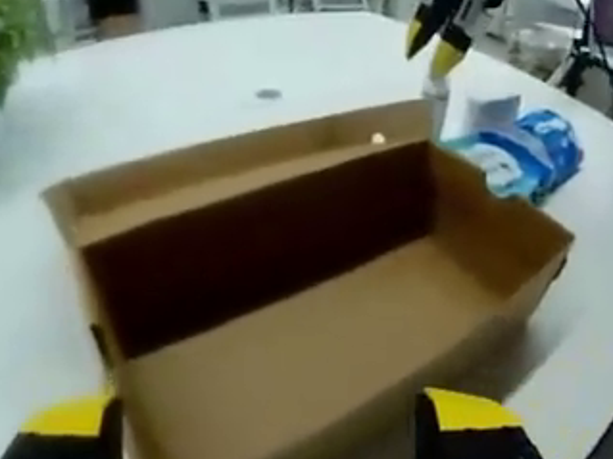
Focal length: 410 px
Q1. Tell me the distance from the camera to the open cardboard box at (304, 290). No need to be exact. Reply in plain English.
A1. The open cardboard box at (304, 290) has a depth from the camera of 31 cm.

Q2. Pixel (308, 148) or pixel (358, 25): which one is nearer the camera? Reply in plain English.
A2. Between pixel (308, 148) and pixel (358, 25), the one more in the foreground is pixel (308, 148).

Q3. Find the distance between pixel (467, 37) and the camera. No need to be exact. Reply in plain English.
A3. Measured from the camera, pixel (467, 37) is 36 cm away.

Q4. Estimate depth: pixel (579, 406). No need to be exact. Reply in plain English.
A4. The distance from the camera to pixel (579, 406) comes out to 24 cm.

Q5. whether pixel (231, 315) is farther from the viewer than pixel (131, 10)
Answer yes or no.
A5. No.

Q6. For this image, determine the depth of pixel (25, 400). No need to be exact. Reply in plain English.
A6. The z-distance from the camera to pixel (25, 400) is 21 cm.

